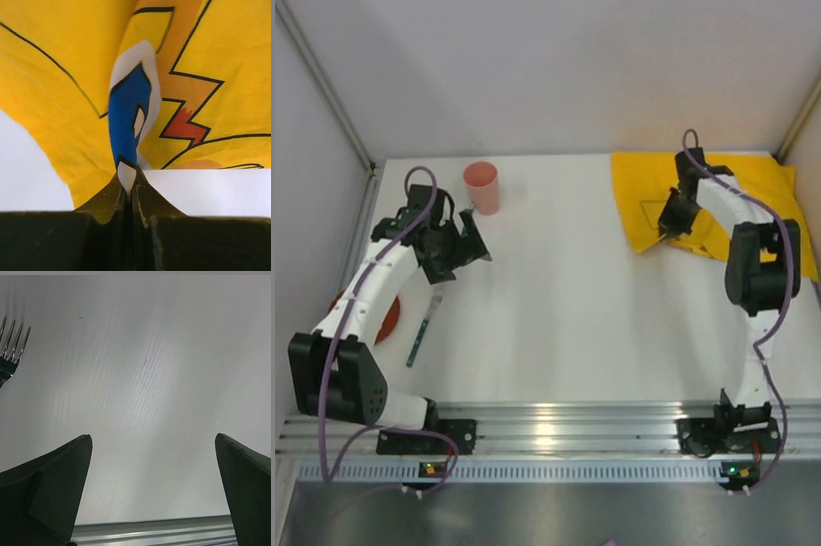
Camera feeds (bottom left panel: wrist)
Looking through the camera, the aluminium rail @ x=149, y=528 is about 0.410 m away.
